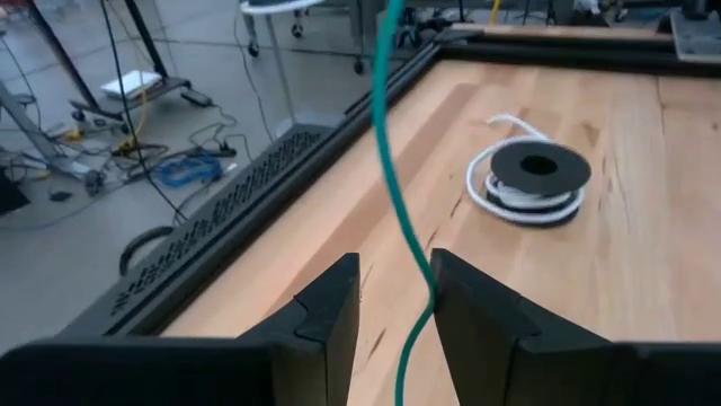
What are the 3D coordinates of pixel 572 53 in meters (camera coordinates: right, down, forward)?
(0.267, -0.195, 0.460)

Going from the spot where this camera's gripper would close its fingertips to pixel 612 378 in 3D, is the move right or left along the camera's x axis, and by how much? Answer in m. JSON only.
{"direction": "right", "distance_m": 0.016}

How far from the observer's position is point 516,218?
0.877 ft

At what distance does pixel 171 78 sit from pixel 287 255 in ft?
8.727

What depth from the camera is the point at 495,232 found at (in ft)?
0.872

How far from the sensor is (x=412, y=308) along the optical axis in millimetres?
226

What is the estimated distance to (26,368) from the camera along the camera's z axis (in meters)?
0.034

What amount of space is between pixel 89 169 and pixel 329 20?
2.649 meters

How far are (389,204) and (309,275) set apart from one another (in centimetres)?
9.1

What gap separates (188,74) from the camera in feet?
9.588

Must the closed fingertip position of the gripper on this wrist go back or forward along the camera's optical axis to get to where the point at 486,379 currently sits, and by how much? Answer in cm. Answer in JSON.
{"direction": "back", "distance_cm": 4.2}

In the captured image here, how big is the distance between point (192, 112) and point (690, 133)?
2.533 meters

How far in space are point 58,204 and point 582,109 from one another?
216.8 centimetres

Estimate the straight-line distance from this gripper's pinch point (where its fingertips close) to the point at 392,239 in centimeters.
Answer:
16.3

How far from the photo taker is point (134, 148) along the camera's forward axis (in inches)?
80.95

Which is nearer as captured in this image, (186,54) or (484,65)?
(484,65)

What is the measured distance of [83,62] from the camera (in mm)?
2812

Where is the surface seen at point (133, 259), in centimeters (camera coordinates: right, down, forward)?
(-87.5, 20.4, 137.8)

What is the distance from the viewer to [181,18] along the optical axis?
4.017 meters

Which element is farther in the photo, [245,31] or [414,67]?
[245,31]

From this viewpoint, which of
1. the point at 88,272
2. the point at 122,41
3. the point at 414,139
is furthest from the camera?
the point at 122,41

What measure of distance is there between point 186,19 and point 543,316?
483.4 cm

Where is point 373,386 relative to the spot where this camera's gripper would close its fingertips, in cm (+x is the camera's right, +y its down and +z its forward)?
(-0.5, 7.6, 8.3)

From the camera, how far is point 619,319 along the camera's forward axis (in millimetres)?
205

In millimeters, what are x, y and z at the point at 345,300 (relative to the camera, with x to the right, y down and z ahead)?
(-4, 19, 73)

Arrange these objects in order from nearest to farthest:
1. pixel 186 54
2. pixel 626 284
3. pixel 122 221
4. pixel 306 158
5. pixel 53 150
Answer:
pixel 626 284 → pixel 306 158 → pixel 122 221 → pixel 53 150 → pixel 186 54

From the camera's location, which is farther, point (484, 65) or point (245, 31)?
point (245, 31)
